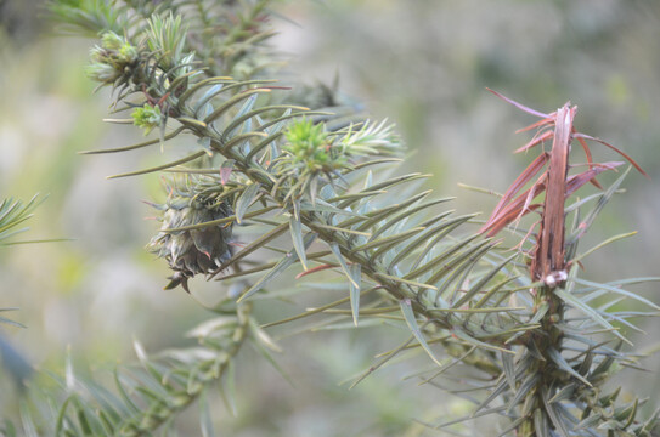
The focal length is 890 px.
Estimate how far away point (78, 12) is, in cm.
37.2
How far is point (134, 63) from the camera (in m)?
0.266
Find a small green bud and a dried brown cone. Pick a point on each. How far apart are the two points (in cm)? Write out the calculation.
Small green bud: pixel (311, 147), depth: about 25.5 cm
Dried brown cone: pixel (192, 240), depth: about 28.8 cm
Difference in the image plane: about 4.8 cm
Depth difference = 28.8 - 25.5 = 3.3 cm
Distance = sqrt(difference in the image plane^2 + depth difference^2) = sqrt(4.8^2 + 3.3^2) = 5.8 cm
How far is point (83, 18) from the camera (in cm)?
37.4
